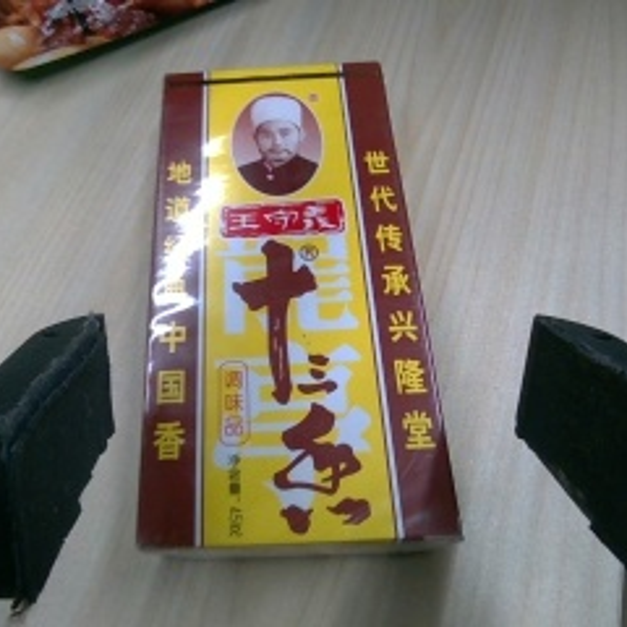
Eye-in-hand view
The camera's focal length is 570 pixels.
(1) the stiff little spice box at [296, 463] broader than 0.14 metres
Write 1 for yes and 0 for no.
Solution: 0
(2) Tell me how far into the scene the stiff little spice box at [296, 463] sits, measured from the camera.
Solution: about 10.5 centimetres
